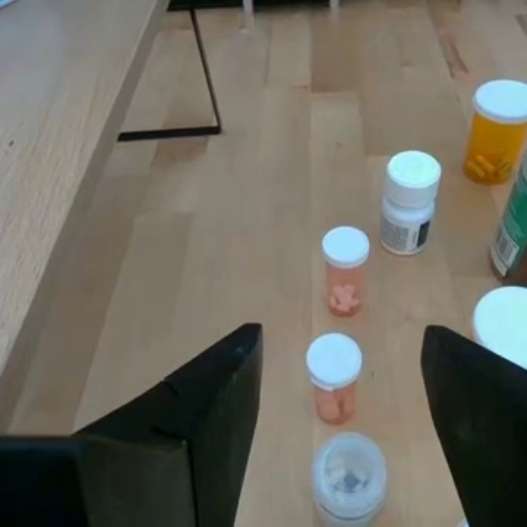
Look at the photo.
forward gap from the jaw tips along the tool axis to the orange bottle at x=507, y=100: 27.0 cm
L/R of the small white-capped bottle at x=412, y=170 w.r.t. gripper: right
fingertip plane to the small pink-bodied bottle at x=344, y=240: 17.0 cm
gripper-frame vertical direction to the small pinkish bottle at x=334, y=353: down
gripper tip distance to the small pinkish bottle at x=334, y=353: 12.5 cm
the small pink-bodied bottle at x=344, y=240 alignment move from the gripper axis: right 1.4 cm, then down 2.3 cm
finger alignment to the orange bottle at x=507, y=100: right 13.9 cm, then up 5.4 cm
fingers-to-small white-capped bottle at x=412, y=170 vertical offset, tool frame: up 1.2 cm
